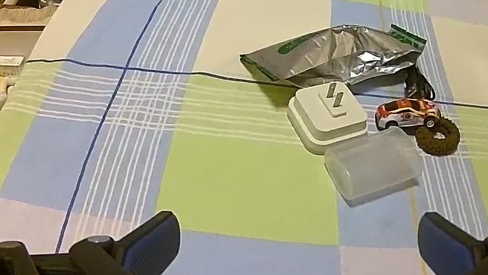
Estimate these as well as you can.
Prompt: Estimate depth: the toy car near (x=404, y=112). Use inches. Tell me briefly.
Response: Looking through the camera, the toy car near (x=404, y=112) is about 15.4 inches away.

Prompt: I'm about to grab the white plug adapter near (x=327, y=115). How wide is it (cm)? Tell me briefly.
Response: The white plug adapter near (x=327, y=115) is roughly 6.4 centimeters across.

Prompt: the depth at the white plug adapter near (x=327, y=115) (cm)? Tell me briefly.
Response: In camera coordinates, the white plug adapter near (x=327, y=115) has a depth of 37.1 centimeters.

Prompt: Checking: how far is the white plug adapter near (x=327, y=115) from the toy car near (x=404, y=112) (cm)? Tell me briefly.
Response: From the white plug adapter near (x=327, y=115) to the toy car near (x=404, y=112) it is 7.9 centimeters.

